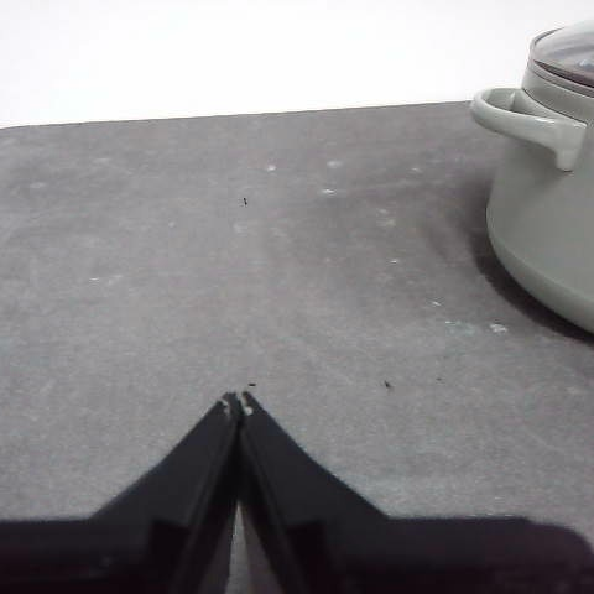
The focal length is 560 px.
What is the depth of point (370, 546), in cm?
5.4
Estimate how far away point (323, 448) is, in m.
0.28
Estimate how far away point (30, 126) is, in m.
0.75
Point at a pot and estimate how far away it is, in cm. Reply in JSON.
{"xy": [556, 201], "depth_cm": 31.7}
